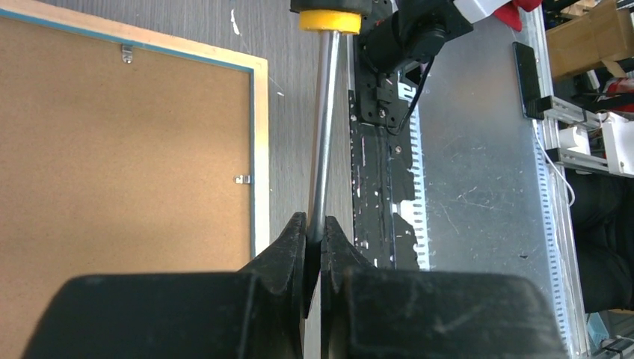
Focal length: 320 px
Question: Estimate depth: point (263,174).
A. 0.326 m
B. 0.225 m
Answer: A.

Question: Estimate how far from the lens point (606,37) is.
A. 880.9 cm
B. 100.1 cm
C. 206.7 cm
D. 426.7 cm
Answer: C.

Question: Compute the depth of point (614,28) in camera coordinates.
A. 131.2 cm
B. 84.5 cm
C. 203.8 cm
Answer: C.

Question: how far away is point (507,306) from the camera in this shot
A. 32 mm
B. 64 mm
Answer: A.

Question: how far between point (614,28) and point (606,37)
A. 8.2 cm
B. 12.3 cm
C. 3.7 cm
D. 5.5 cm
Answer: D.

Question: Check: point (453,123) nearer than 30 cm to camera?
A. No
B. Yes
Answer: A.

